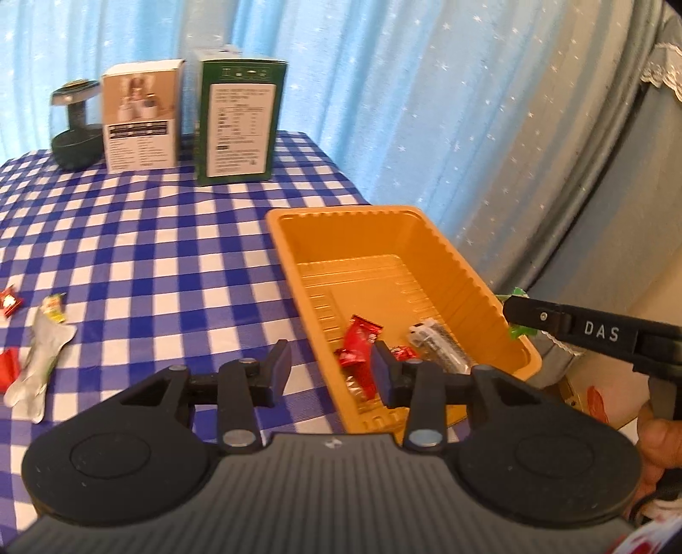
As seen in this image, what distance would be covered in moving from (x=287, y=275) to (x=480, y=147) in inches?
34.38

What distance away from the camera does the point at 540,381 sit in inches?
42.45

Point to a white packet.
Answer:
(36, 366)

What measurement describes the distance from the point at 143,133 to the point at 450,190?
0.886 m

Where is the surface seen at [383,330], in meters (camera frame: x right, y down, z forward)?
(0.057, 0.068, 0.344)

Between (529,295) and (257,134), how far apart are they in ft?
3.869

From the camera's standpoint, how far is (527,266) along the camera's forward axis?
1.106m

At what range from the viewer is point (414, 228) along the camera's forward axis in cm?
42.1

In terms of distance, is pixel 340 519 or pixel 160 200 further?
pixel 160 200

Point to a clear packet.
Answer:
(436, 345)

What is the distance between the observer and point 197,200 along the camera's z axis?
435mm

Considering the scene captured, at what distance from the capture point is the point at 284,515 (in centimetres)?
4.0

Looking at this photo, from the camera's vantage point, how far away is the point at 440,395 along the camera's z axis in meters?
0.077

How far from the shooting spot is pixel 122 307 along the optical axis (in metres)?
0.284

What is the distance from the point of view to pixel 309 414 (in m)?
0.256

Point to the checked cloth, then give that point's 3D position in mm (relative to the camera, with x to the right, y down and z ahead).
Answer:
(170, 264), at (-191, -6, 342)

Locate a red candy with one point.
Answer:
[8, 301]

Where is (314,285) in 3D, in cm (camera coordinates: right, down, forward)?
(-2.0, 1.8, 37.0)

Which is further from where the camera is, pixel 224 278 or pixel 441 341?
pixel 224 278

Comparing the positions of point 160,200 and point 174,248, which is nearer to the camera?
point 174,248

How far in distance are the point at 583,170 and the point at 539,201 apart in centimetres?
21.9
